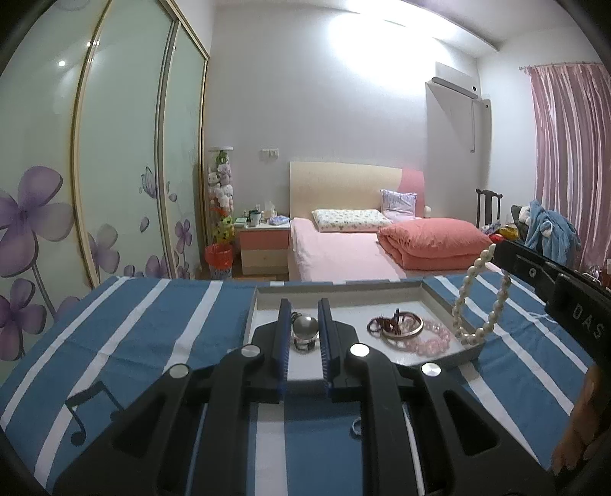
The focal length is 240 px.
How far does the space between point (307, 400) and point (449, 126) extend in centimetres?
306.5

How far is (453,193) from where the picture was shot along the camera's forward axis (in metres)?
2.405

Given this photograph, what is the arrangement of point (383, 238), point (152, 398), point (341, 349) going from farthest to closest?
point (383, 238)
point (341, 349)
point (152, 398)

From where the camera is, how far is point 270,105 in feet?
6.375

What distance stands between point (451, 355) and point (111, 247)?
124.0 cm

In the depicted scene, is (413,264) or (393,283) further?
(413,264)

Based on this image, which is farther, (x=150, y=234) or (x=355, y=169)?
(x=355, y=169)

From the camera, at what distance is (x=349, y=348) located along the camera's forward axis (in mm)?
76

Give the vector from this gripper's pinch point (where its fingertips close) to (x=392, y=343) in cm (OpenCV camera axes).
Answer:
(12.5, 10.1, 16.8)

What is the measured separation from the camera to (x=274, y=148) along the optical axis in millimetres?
2091

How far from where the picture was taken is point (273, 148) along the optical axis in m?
2.088

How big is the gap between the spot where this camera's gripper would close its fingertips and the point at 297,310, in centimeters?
26.0

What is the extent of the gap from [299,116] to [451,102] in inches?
75.90

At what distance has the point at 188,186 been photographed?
175.7cm

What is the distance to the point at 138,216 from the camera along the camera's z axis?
3.499 ft

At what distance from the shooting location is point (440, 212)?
2.461 meters

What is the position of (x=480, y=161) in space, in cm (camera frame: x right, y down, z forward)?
(233.5, -116.1, 231.0)

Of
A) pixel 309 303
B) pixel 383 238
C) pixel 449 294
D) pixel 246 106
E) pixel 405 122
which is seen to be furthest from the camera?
pixel 405 122

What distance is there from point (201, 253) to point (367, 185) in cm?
176.5

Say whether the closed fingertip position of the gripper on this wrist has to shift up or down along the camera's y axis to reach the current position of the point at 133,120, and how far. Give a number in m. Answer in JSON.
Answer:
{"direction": "up", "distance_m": 0.724}

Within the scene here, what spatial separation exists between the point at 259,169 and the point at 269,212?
1.458 ft

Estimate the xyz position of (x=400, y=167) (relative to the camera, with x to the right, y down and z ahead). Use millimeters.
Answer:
(1016, -867, 2258)

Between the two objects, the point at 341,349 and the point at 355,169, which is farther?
the point at 355,169

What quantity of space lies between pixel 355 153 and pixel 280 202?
0.902m

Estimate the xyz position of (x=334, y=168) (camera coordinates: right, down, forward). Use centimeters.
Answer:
(28.3, -76.9, 215.6)

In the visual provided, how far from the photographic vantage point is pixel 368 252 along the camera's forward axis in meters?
1.501

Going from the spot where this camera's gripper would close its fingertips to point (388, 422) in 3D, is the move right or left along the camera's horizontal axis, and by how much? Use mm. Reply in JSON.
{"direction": "right", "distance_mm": 21}
